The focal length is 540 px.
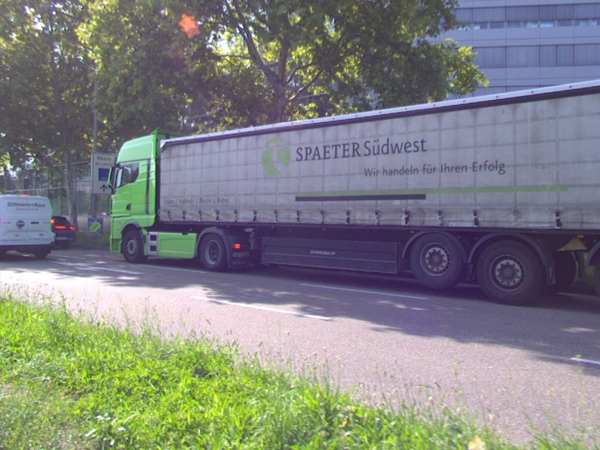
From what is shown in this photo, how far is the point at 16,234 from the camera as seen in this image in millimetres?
15651

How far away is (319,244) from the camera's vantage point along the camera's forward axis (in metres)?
11.7

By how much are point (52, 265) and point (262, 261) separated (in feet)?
21.5

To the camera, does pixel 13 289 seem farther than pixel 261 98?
No

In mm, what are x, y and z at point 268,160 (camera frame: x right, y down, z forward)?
(-725, -1458, 12507)

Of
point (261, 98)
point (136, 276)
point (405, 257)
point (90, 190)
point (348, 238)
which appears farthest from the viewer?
point (90, 190)

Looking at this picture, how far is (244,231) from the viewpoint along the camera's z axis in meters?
15.4

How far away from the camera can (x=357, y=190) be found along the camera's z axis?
10969 mm

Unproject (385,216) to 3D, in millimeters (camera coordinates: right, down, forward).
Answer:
(1642, -166, 10562)

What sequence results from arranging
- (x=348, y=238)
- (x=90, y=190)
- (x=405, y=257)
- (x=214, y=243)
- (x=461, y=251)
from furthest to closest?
(x=90, y=190)
(x=214, y=243)
(x=348, y=238)
(x=405, y=257)
(x=461, y=251)

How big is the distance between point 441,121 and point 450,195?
1323 mm

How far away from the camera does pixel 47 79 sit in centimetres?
2729

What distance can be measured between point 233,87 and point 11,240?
347 inches

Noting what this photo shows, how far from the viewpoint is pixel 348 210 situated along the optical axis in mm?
11120

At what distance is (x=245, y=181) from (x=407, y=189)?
4.31 meters

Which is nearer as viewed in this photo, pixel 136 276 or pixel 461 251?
pixel 461 251

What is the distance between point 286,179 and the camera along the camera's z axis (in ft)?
39.9

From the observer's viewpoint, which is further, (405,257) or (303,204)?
(303,204)

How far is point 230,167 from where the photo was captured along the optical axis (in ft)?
43.6

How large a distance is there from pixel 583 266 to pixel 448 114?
149 inches

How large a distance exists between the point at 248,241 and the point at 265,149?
8.03 feet

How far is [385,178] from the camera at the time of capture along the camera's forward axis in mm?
10567

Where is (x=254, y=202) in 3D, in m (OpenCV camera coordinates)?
(-1.08, -0.53, 12.77)
